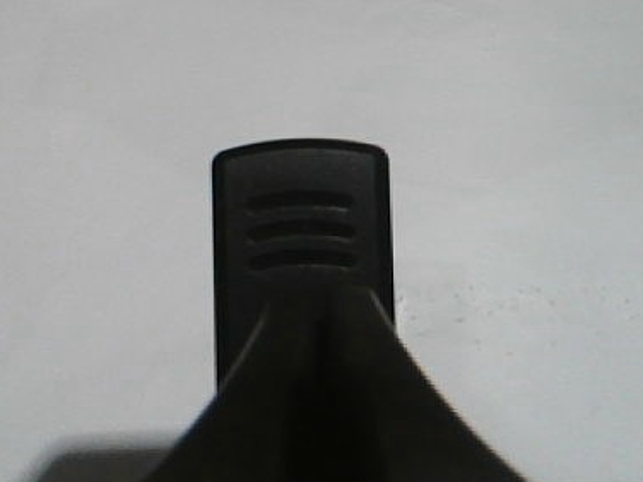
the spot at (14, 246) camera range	243 mm.
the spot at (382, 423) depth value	85 mm.
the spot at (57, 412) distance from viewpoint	228 mm.
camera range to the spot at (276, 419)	86 mm.
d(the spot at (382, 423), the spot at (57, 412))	163 mm.
